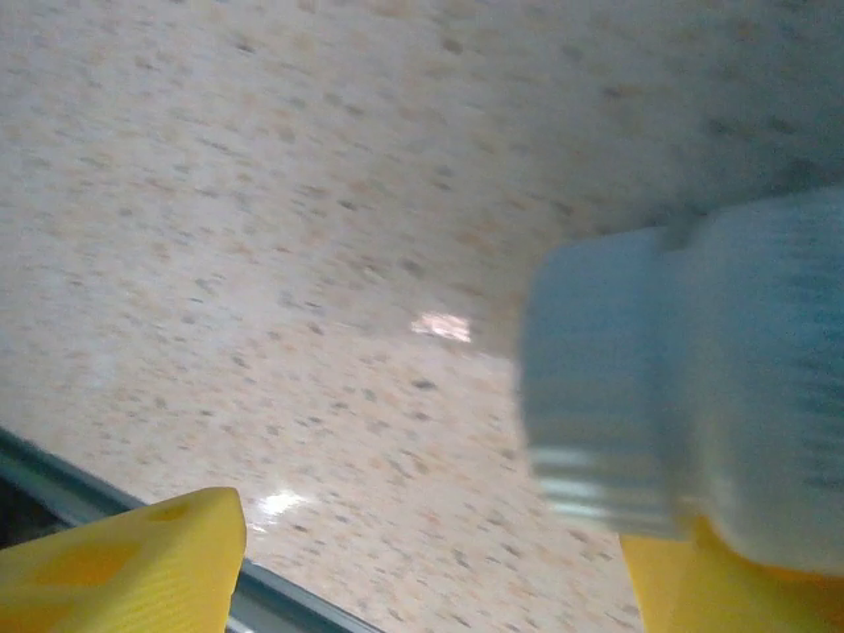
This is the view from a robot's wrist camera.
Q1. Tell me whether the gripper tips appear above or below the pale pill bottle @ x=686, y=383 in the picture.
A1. below

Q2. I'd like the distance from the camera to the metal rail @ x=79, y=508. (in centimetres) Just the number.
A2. 29.1

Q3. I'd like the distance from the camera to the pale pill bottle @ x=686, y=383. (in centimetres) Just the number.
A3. 5.4

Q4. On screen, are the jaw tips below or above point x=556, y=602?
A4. above

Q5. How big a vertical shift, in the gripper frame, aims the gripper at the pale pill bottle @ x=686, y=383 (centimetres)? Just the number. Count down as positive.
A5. -4.2

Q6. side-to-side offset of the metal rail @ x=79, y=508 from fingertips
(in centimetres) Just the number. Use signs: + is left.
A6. 19.8

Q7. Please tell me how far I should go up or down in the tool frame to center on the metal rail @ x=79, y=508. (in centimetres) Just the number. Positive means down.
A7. 15.2

